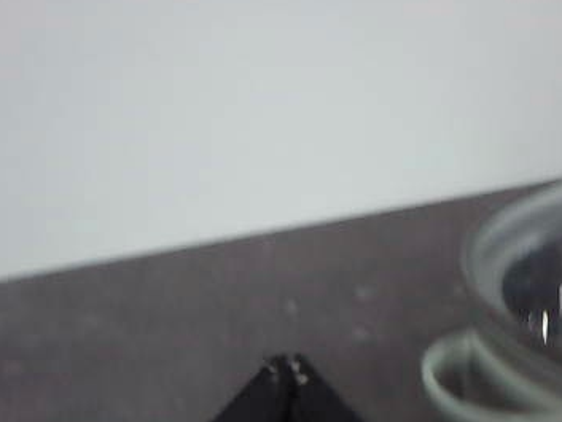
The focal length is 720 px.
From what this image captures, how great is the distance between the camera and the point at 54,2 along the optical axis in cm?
73.7

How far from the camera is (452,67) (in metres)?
0.796

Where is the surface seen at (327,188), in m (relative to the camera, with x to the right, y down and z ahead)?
(0.053, -0.026, 0.828)

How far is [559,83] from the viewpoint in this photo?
814mm

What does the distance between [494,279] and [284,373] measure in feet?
0.780

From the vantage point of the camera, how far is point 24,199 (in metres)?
0.791

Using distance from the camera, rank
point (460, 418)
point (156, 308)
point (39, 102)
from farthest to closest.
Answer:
point (39, 102) → point (156, 308) → point (460, 418)

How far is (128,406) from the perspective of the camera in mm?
526

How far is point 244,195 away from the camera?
82.0cm

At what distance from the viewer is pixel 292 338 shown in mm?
584

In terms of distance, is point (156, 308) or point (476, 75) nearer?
point (156, 308)

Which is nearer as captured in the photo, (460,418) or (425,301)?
(460,418)

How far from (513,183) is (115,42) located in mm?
476

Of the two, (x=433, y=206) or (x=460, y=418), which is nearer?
(x=460, y=418)

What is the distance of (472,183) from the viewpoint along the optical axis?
847 millimetres

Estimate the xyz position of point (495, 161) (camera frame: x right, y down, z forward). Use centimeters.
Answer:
(25.0, -5.7, 84.0)

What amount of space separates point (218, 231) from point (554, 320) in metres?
0.496

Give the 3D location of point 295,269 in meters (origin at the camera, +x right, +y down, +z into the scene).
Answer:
(0.014, 0.059, 0.714)

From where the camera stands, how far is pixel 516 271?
36.3cm

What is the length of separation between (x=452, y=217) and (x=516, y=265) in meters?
0.420

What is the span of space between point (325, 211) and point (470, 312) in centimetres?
52.0

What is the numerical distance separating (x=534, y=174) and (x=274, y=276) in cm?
35.4

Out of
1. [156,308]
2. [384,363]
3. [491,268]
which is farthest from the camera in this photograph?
[156,308]
